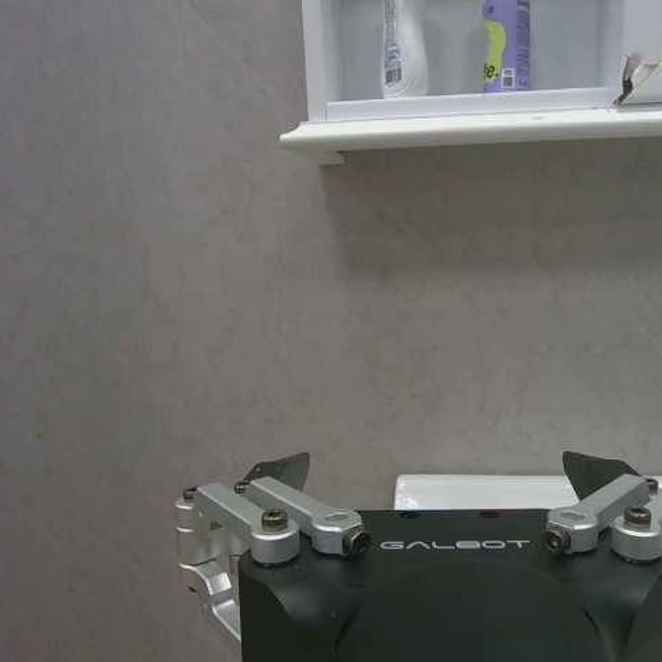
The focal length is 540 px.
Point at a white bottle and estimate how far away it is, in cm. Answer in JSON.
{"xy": [404, 61], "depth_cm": 49.3}
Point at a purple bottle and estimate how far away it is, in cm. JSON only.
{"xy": [504, 68], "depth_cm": 50.3}
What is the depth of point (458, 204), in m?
0.60
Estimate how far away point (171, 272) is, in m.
0.65
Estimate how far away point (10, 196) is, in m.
0.65
